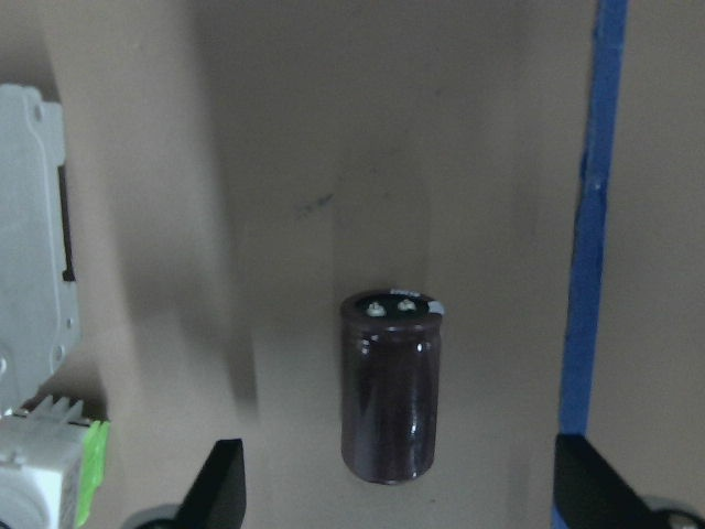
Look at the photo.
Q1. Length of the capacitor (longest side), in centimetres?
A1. 5.8 centimetres

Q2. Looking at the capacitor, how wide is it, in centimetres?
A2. 2.8 centimetres

